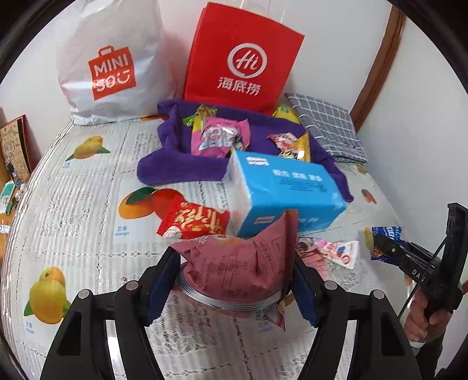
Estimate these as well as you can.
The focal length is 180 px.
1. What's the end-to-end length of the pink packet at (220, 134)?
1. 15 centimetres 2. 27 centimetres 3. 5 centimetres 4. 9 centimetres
4
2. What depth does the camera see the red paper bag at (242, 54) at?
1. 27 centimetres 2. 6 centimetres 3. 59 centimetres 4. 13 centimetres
1
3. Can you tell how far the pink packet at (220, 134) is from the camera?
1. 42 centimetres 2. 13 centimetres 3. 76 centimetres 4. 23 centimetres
4
